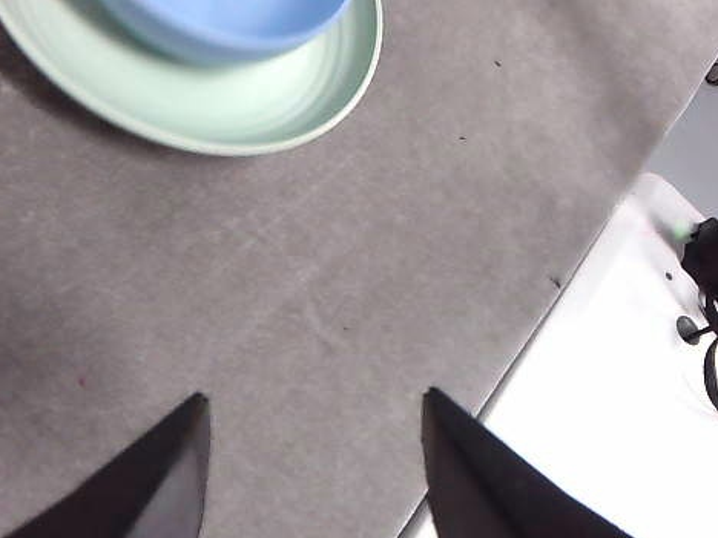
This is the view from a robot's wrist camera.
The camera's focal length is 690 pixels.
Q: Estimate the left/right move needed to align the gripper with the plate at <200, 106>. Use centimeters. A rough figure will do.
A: left by 6 cm
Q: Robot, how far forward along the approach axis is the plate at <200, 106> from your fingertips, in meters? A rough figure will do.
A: 0.25 m
